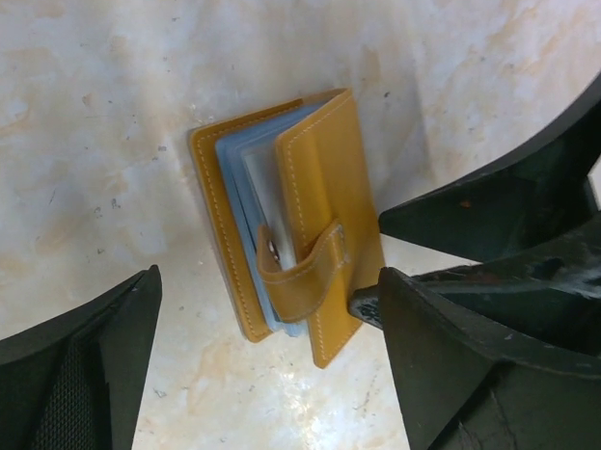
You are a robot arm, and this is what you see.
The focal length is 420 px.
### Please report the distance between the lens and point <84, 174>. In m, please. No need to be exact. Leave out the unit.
0.15

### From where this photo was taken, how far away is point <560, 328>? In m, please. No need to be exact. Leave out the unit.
0.15

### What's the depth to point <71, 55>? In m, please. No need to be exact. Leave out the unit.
0.14

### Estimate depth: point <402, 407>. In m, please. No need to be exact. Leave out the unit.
0.12

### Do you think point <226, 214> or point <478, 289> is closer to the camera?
point <478, 289>

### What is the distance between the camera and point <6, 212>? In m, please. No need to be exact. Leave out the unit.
0.14

